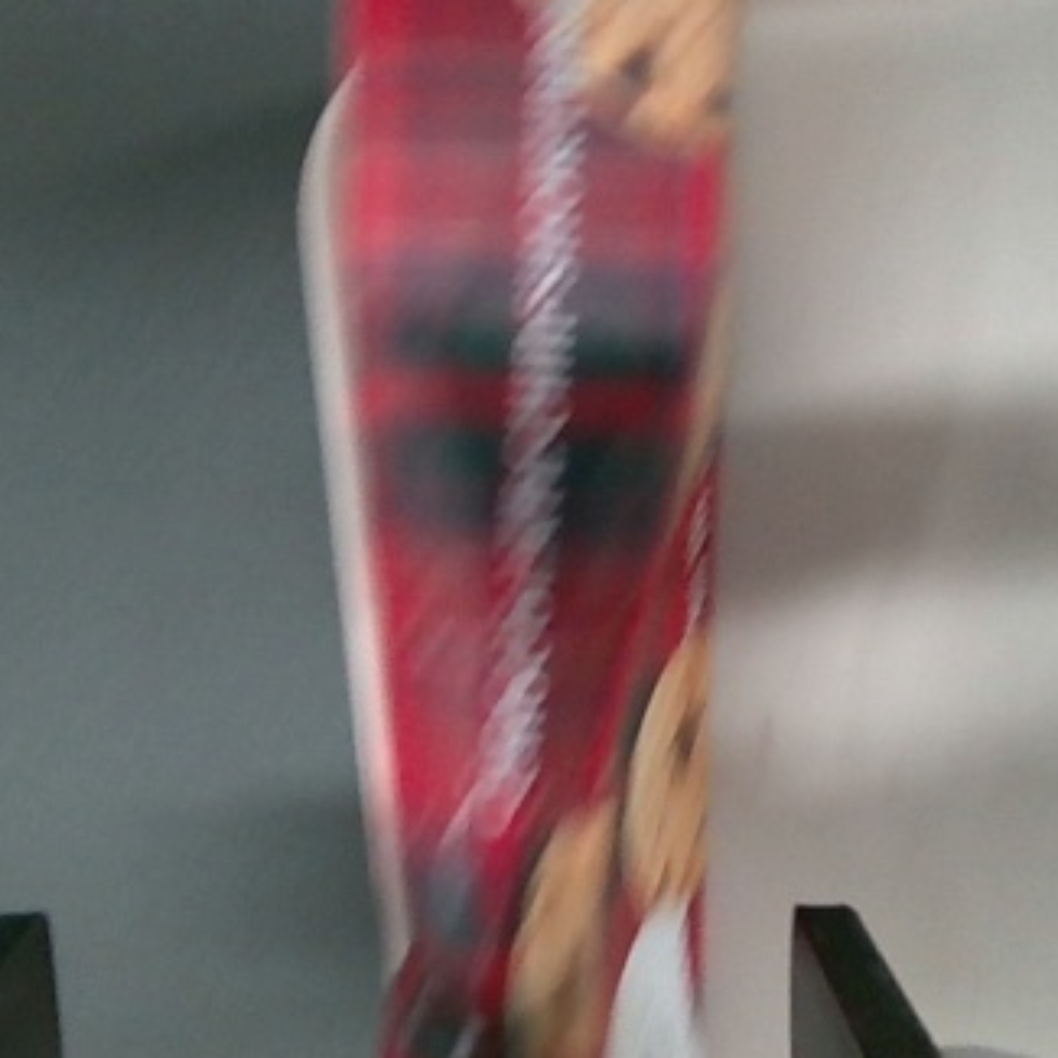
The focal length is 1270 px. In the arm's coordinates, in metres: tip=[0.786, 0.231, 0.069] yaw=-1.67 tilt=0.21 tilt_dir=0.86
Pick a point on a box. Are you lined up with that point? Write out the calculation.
Box: pixel (551, 499)
Where the gripper would land: (413, 916)
Gap right in the image ≈ 0.021 m
Gap up in the image ≈ 0.054 m
Image right, in the arm's axes = (cos(yaw), sin(yaw)) = (cos(-1.67), sin(-1.67)) = (-0.099, -0.995)
Image up, in the arm's axes = (-sin(yaw), cos(yaw)) = (0.995, -0.099)
Move = gap right × image right + gap up × image up = 0.021 × (-0.099, -0.995) + 0.054 × (0.995, -0.099) = (0.052, -0.026) m
Target = tip + move = (0.786, 0.231) + (0.052, -0.026) = (0.838, 0.205) m
Distance to move = √(0.052² + (-0.026)²) = 0.058 m
Lined up (within 0.02 m)? 0.058 ≥ 0.02, so no
